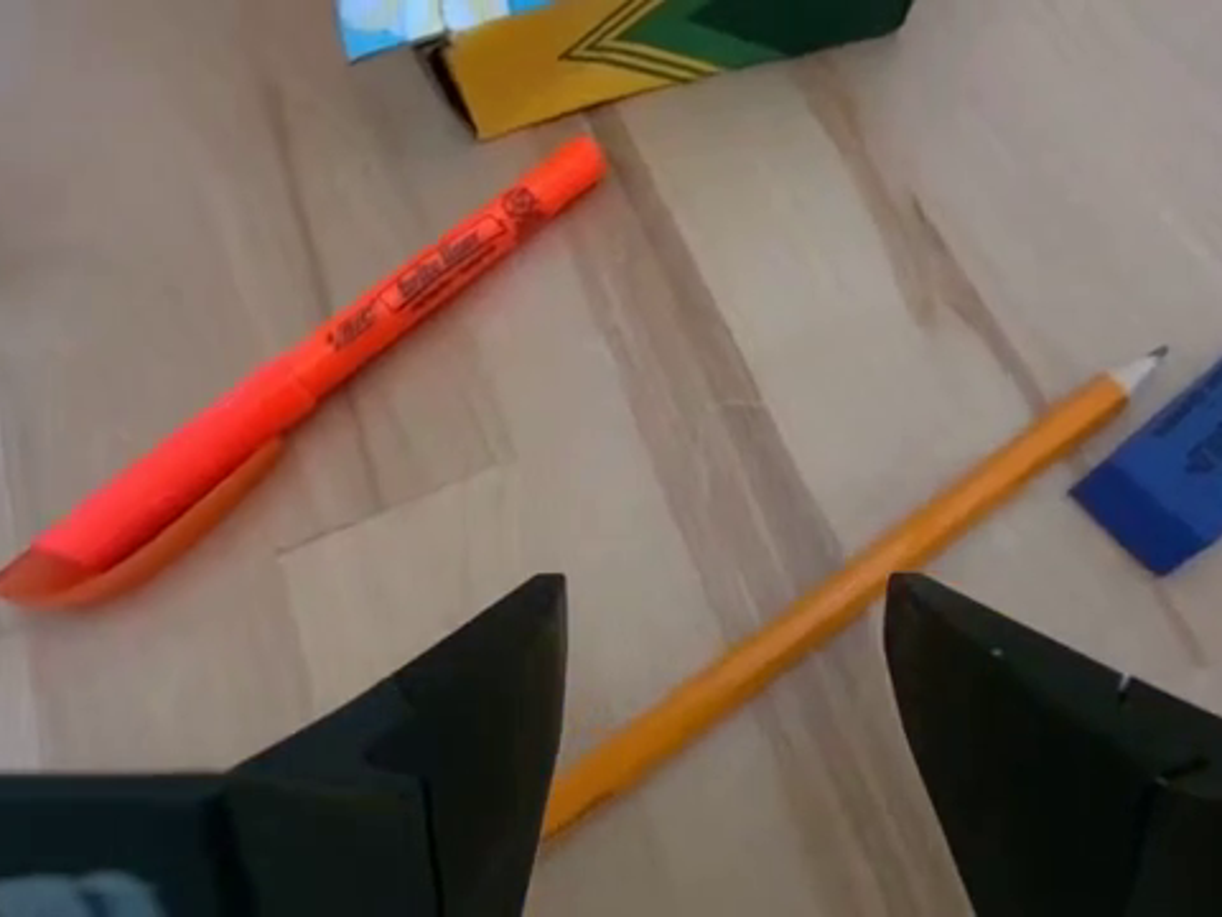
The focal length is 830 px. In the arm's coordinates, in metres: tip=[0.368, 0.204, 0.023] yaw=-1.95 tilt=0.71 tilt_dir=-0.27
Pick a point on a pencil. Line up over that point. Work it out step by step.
Pencil: pixel (846, 599)
Going straight down, the gripper lands at: (724, 634)
Gap right in the image ≈ 0.020 m
Gap up in the image ≈ 0.006 m
Image right, in the arm's axes = (cos(yaw), sin(yaw)) = (cos(-1.95), sin(-1.95)) = (-0.370, -0.929)
Image up, in the arm's axes = (-sin(yaw), cos(yaw)) = (0.929, -0.370)
Move = gap right × image right + gap up × image up = 0.020 × (-0.370, -0.929) + 0.006 × (0.929, -0.370) = (-0.002, -0.021) m
New position = tip + move = (0.368, 0.204) + (-0.002, -0.021) = (0.366, 0.183) m
Length of the move = √((-0.002)² + (-0.021)²) = 0.021 m
Lined up before moving (within 0.02 m)? 0.021 ≥ 0.02, so no
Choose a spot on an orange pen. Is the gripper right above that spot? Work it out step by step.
Orange pen: pixel (314, 370)
Going straight down, the gripper lands at: (724, 634)
Gap right in the image ≈ -0.074 m
Gap up in the image ≈ 0.048 m
Image right, in the arm's axes = (cos(yaw), sin(yaw)) = (cos(-1.95), sin(-1.95)) = (-0.370, -0.929)
Image up, in the arm's axes = (-sin(yaw), cos(yaw)) = (0.929, -0.370)
Move = gap right × image right + gap up × image up = -0.074 × (-0.370, -0.929) + 0.048 × (0.929, -0.370) = (0.072, 0.051) m
New position = tip + move = (0.368, 0.204) + (0.072, 0.051) = (0.440, 0.255) m
Length of the move = √(0.072² + 0.051²) = 0.088 m
Lined up (within 0.02 m)? 0.088 ≥ 0.02, so no
